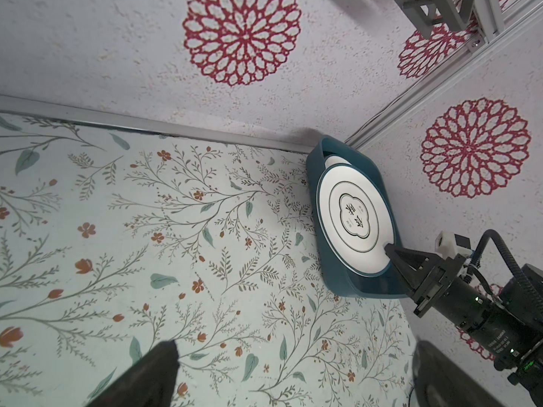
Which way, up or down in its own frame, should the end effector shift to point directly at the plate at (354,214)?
down

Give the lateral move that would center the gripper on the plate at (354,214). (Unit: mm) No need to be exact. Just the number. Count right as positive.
+106

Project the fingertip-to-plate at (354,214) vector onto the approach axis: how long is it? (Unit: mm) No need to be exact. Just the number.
315

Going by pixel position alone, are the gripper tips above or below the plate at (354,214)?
below

